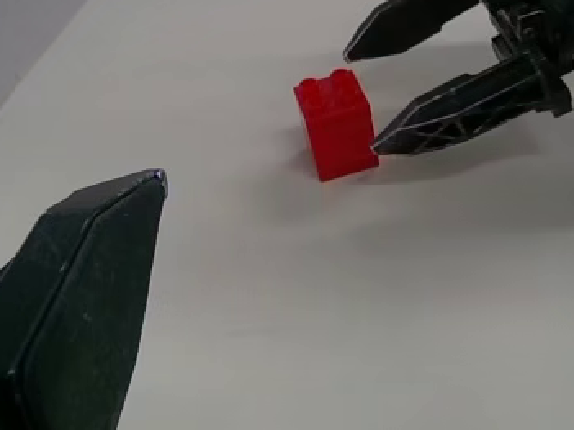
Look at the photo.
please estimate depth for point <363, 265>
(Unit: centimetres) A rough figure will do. The camera is 26 centimetres from point <363, 265>.
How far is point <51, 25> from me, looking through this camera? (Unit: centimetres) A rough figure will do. Approximately 50 centimetres.
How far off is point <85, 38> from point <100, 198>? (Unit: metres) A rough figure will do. About 0.42 metres.
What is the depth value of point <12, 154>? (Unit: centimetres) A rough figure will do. The camera is 38 centimetres from point <12, 154>.
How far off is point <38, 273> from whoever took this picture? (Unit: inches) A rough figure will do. Maybe 3 inches.
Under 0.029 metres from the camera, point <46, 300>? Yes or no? no
